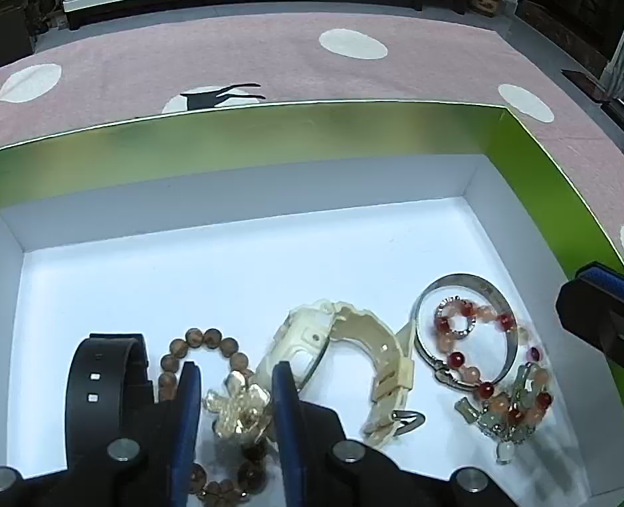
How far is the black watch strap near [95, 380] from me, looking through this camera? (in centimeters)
about 10.3 cm
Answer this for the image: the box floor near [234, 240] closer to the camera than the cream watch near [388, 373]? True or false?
false
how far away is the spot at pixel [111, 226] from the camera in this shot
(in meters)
about 0.188 m
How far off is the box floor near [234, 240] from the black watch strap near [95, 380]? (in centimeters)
about 11.4 cm
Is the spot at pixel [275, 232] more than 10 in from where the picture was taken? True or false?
false
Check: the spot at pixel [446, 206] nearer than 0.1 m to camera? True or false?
false
